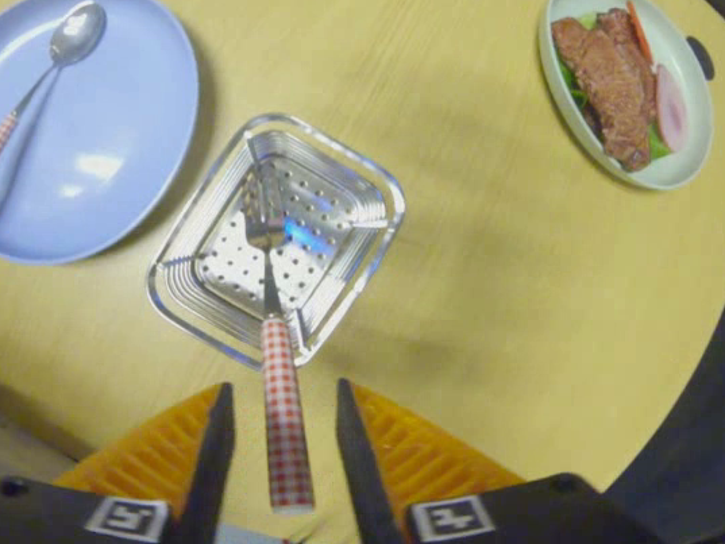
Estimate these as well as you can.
(1) From where this photo was taken, how far away is point (66, 486)?
Solution: 0.076 m.
(2) how far apart point (424, 365) and point (66, 486)
Solution: 0.248 m.
(3) How far does point (386, 541) sit from the table at (370, 51)?
Solution: 0.299 m.
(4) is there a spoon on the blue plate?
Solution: Yes, there's a spoon on it.
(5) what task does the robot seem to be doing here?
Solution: It seems to be picking up or placing the fork with the checkered handle at the metal basket.
(6) Tell me by how much point (424, 365) is farther from the camera than point (385, 479).
Solution: 0.201 m.
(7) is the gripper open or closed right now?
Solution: The gripper is open, with a gap between its two fingers.
